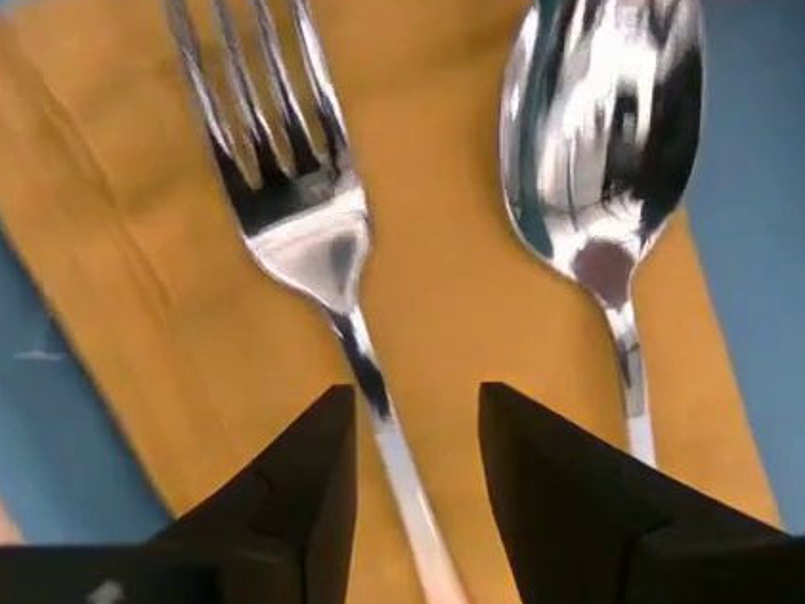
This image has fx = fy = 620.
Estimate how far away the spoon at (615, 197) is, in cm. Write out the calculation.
Actual size ≈ 3.6 cm
Opposite edges: (501, 182), (677, 206)
Size in pixels = sqrt((677 - 501)^2 + (206 - 182)^2) = 178 px
Distance from the camera = focal length * actual size / size in pixels = 620 * 3.6 / 178 = 12.5 cm
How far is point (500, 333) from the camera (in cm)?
13.0
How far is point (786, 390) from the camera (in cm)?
14.8
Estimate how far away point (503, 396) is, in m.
0.098
